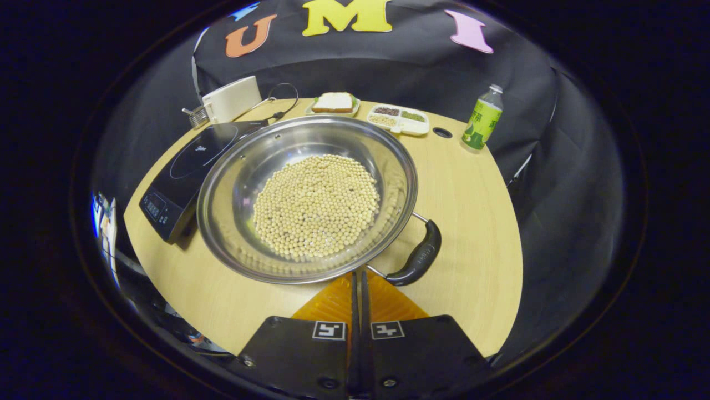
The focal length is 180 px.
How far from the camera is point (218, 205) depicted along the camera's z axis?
0.594 feet

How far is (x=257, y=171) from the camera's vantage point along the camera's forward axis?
237 millimetres

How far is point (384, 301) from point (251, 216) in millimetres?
200

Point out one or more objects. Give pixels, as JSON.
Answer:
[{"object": "handle", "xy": [417, 259]}]

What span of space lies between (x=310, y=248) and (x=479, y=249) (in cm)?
23.8

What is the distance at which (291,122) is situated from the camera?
0.239 meters

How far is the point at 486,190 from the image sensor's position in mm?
288

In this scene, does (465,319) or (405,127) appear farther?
(405,127)

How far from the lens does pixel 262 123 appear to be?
1.082 ft

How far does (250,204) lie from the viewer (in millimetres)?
217

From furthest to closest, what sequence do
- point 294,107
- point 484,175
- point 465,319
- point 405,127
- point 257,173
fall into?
1. point 294,107
2. point 405,127
3. point 484,175
4. point 257,173
5. point 465,319

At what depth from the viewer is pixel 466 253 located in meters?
0.212

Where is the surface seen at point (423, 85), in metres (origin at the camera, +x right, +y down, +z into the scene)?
(0.257, -0.517, 0.505)

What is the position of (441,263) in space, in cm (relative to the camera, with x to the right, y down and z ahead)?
(11.4, 8.9, 20.6)

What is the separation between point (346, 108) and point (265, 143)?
27.5cm

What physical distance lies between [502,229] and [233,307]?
0.439 metres

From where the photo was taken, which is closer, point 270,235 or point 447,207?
point 270,235

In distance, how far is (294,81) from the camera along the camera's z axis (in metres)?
0.567
